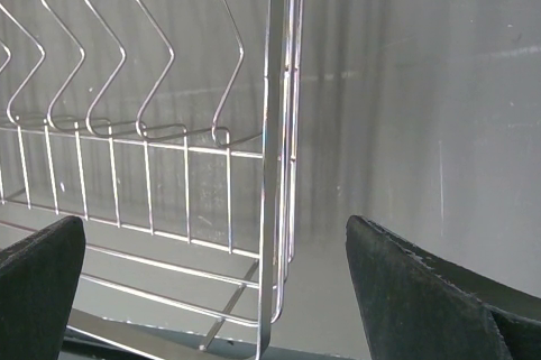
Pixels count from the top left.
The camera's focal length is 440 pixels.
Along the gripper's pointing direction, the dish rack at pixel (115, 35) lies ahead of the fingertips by 190 mm.
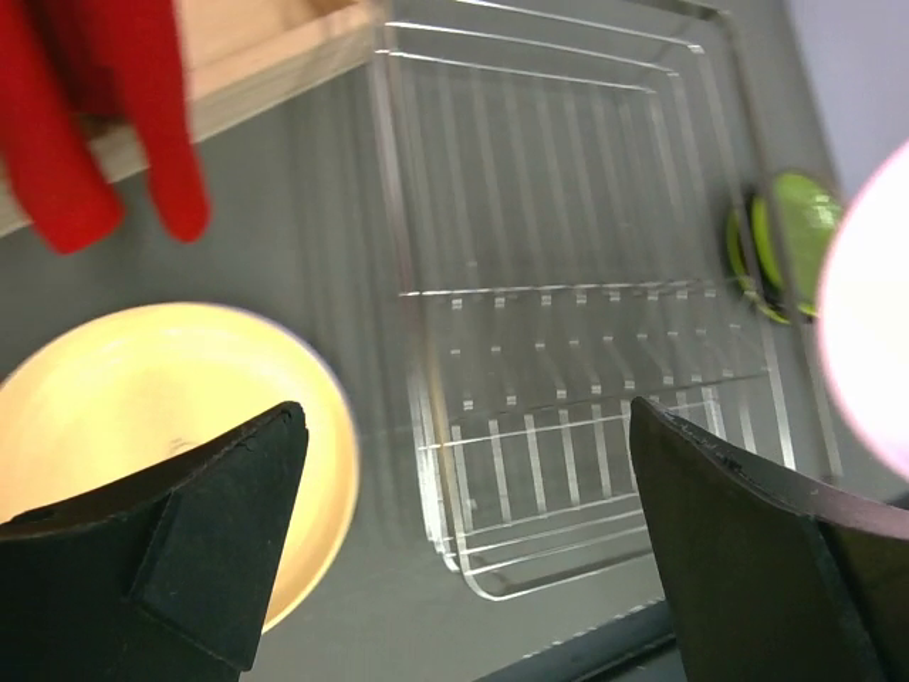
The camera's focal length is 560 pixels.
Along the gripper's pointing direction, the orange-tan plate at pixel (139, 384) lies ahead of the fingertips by 110 mm.
